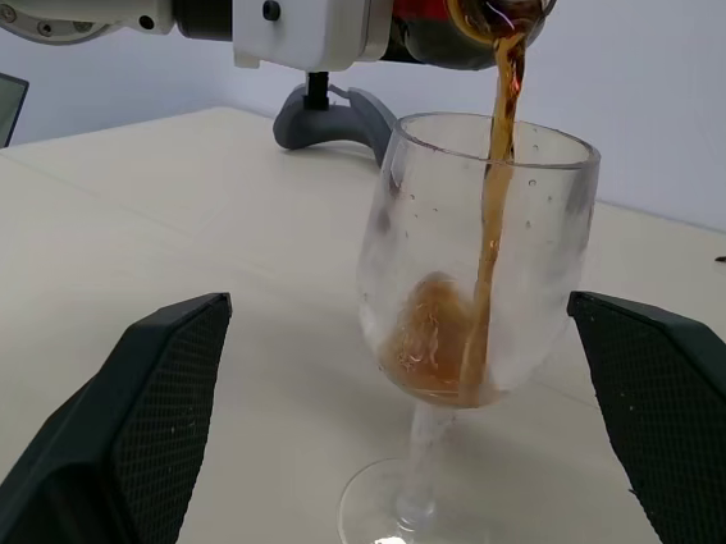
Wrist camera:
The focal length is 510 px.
How far is the drink near [500, 146] from me, looking through this camera, in cm? Answer in JSON.

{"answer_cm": 15.3}

how far away is the spot at pixel [480, 433] from the camera in this shot
Use cm. Answer in JSON.

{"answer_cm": 28.3}

Which lies at a shorter distance from the camera: the spot at pixel [703, 366] or the spot at pixel [427, 219]? Answer in JSON.

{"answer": "spot at pixel [703, 366]"}

please estimate depth for the spot at pixel [387, 283]
Use cm. Answer in JSON.

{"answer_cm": 16.4}

Checking: how far is the spot at pixel [674, 411] from my camera right now, in cm? Answer in JSON.

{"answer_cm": 7.3}

Under 4.6 cm from the camera, the spot at pixel [702, 382]? Answer in JSON.

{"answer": false}

How far is the spot at pixel [324, 492] from me, looking through this camera, in cm? Answer in JSON.

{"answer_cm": 24.5}

